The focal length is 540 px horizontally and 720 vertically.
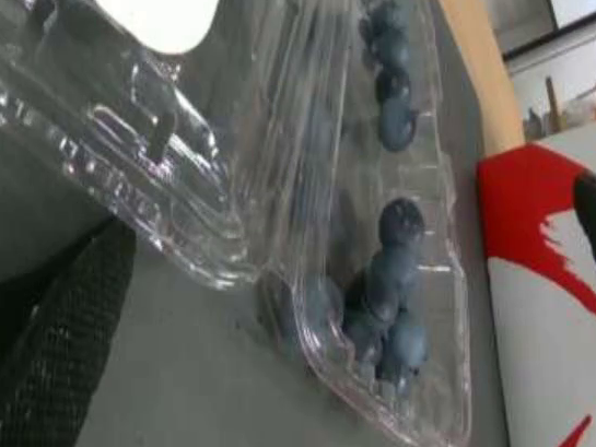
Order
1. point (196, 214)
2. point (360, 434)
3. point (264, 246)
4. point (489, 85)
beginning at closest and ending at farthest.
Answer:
1. point (196, 214)
2. point (264, 246)
3. point (360, 434)
4. point (489, 85)

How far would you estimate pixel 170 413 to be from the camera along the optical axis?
12.3 cm

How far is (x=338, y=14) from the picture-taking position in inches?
9.62

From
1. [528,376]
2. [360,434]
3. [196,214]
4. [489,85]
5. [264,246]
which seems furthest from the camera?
[489,85]

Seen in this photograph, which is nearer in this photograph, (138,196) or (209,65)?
(138,196)

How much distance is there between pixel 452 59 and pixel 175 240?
39.9cm

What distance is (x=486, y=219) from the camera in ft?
1.416

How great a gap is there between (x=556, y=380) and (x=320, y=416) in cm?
24.9

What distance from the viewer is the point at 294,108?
192 millimetres

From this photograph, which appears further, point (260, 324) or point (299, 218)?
point (299, 218)

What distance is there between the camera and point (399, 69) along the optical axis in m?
0.270

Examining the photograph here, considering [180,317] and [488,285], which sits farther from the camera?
[488,285]

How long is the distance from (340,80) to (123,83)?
0.125 meters

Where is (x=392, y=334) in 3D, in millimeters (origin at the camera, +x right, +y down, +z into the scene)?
(34, 30, 194)

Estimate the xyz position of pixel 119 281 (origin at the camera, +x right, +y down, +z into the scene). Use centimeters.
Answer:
(-3.6, 0.9, 10.9)

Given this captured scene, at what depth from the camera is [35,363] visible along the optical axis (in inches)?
3.05

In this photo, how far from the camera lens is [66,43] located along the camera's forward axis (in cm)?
11.4

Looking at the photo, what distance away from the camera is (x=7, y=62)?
0.102m

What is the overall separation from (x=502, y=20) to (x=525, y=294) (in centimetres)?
323.0

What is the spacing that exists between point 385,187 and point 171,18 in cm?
16.2

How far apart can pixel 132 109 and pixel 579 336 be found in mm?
331

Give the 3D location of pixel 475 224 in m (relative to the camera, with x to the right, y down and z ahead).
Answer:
(0.139, 0.000, 0.419)

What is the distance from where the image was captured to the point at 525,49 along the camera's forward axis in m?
3.117
